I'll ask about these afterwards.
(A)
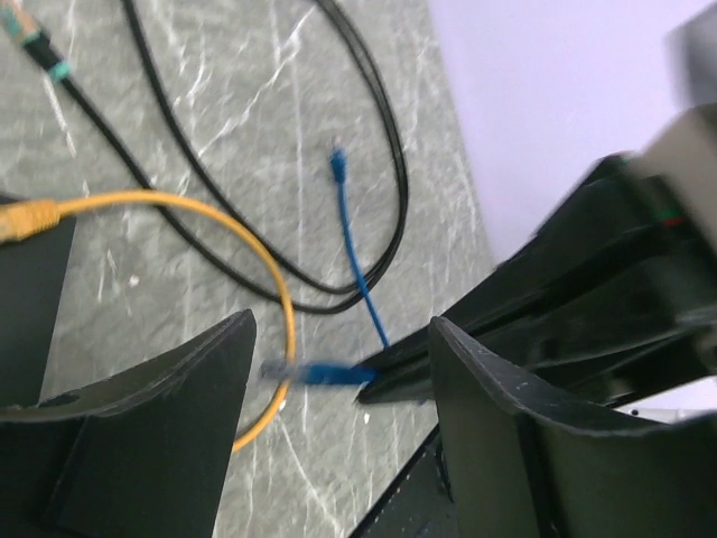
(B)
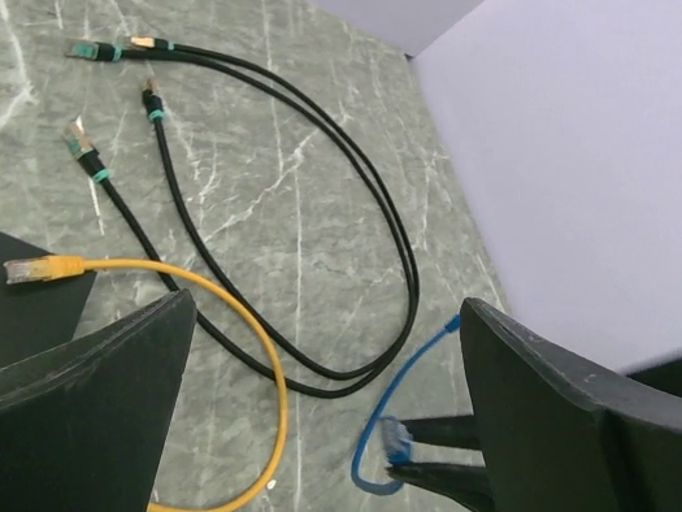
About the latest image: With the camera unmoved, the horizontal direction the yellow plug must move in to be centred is right.
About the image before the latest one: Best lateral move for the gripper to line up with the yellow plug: left.
